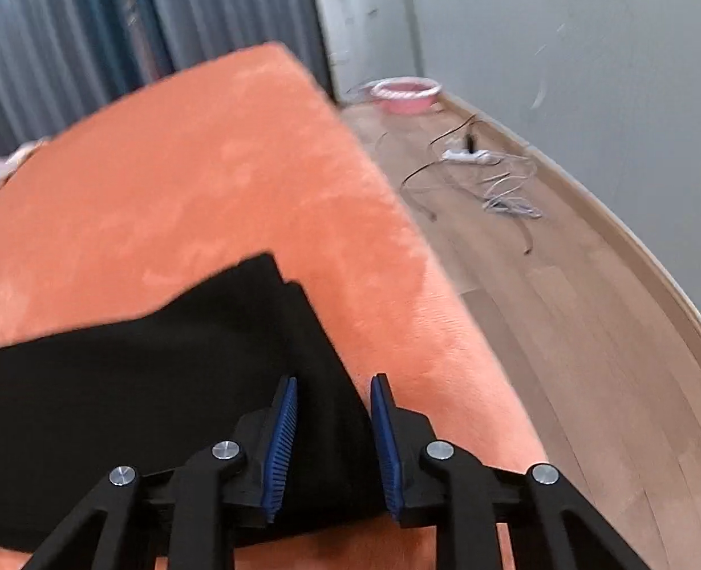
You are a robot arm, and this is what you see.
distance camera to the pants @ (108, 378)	0.144 metres.
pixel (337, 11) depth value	1.853 metres.
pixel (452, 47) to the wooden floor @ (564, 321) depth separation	0.535 metres.
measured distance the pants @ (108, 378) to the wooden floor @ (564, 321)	0.888 metres.
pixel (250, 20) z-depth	1.337 metres.
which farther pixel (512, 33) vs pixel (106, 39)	Pixel (106, 39).
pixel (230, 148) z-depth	0.335 metres.
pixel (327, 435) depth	0.112 metres.
